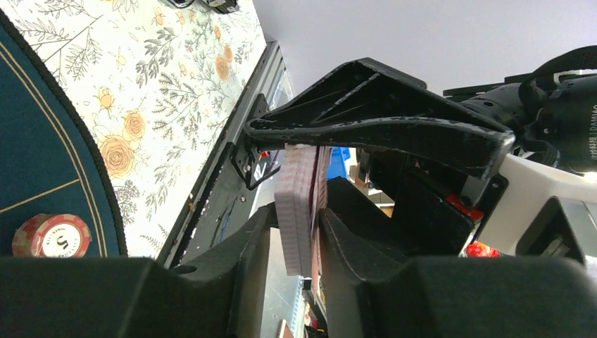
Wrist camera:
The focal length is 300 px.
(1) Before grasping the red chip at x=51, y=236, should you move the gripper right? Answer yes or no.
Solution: no
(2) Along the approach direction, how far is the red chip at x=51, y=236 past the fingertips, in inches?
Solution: 0.7 in forward.
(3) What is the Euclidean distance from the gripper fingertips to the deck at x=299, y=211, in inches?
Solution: It's 0.8 in.
